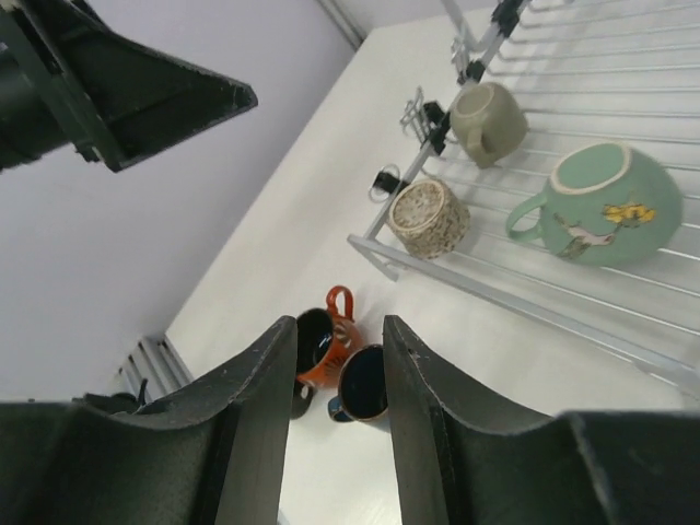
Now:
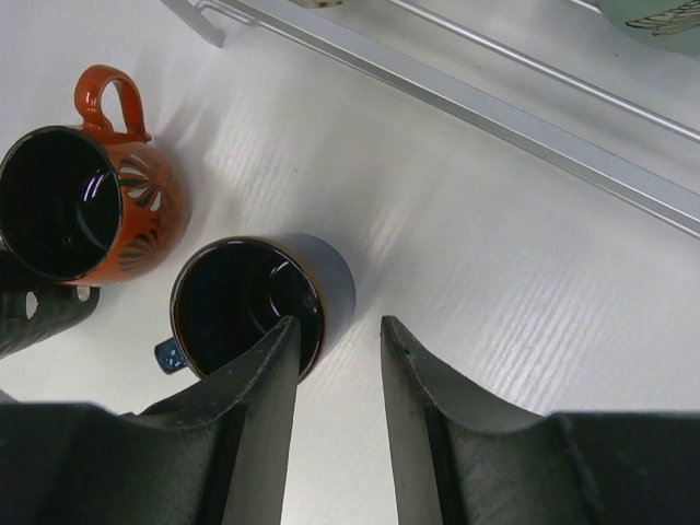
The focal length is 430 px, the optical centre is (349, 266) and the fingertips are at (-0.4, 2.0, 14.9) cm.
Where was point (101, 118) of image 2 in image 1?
[334, 306]
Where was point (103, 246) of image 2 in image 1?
[317, 363]
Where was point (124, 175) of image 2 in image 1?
[336, 328]
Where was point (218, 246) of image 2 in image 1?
[364, 348]
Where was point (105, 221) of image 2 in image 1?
[322, 352]
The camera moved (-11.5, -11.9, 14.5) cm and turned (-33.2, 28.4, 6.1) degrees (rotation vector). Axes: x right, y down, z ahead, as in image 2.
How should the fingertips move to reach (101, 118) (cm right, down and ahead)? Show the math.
Same point in image 1: (334, 306)
Lens distortion: small
Corrected for the turn = (334, 306) rotated by (33.2, -28.4, -6.1) degrees = (59, 32)
Disparity in y = 32 - 118 = -86 px
Pixels from centre = 32 - 266 = -234 px
Depth = (focal length * move down - pixels from centre * move ahead) / disparity = (430 * (-11.9) - (-234) * 14.5) / (-86) = (-5117 - (-3393)) / (-86) = -1724 / (-86) = 20.0 cm
Right of the camera ≈ -11.7 cm
Down from the camera ≈ -7.0 cm
From the fingertips = (right, down, depth) - fingertips = (-11.7, -7.0, 20.0) - (-0.4, 2.0, 14.9) = (-11.3, -9.0, 5.1) cm
Between the fingers? no
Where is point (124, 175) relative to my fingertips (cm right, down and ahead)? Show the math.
Same point in image 1: (336, 328)
Lens distortion: small
Corrected for the turn = (336, 328) rotated by (33.2, -28.4, -6.1) degrees = (71, 64)
Disparity in y = 64 - 175 = -111 px
Pixels from centre = 64 - 266 = -202 px
Depth = (focal length * move down - pixels from centre * move ahead) / disparity = (430 * (-11.9) - (-202) * 14.5) / (-111) = (-5117 - (-2929)) / (-111) = -2188 / (-111) = 19.7 cm
Right of the camera ≈ -10.5 cm
Down from the camera ≈ -4.2 cm
From the fingertips = (right, down, depth) - fingertips = (-10.5, -4.2, 19.7) - (-0.4, 2.0, 14.9) = (-10.1, -6.2, 4.8) cm
Between the fingers? no
